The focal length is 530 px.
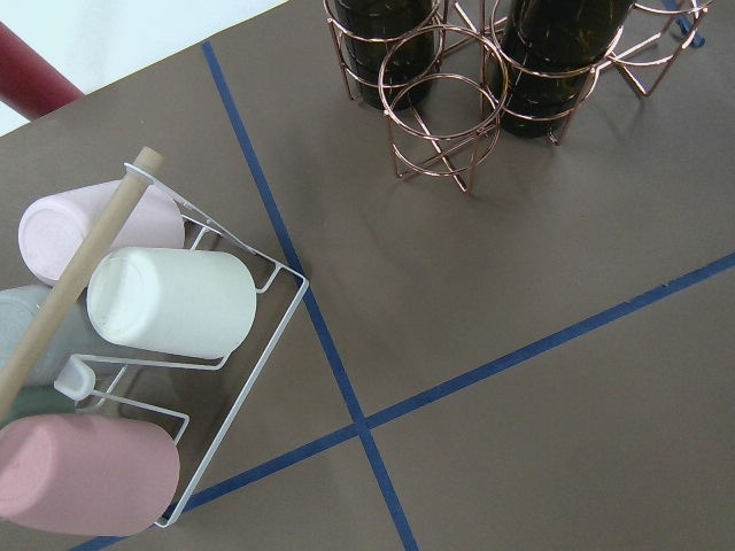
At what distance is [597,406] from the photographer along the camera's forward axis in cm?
41.2

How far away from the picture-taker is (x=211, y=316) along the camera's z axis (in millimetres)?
337

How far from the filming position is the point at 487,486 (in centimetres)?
41.0

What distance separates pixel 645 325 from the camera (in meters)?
0.420

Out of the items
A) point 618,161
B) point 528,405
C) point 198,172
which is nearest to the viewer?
point 528,405

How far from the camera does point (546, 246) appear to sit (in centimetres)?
44.3

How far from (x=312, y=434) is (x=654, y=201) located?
340 millimetres

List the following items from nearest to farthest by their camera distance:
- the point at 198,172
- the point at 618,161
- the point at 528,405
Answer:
the point at 528,405 → the point at 618,161 → the point at 198,172

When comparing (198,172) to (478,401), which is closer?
(478,401)

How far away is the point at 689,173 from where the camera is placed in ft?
1.448

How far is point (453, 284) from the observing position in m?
0.446

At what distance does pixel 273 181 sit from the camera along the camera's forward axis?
1.594 feet

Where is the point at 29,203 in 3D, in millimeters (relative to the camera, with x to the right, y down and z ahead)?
(-326, -71, 513)

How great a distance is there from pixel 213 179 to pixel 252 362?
17.4 centimetres

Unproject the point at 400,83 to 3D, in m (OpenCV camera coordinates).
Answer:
(0.027, -0.161, 0.441)

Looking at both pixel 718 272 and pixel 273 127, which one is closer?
pixel 718 272

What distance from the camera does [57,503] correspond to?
29.4 cm

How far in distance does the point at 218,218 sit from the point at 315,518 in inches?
10.59

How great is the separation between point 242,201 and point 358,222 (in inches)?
4.31

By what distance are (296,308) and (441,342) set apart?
0.126 meters

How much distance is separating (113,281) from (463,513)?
0.301m

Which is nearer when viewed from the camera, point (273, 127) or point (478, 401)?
point (478, 401)

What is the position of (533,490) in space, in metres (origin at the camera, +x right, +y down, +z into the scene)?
(0.126, 0.162, 0.405)
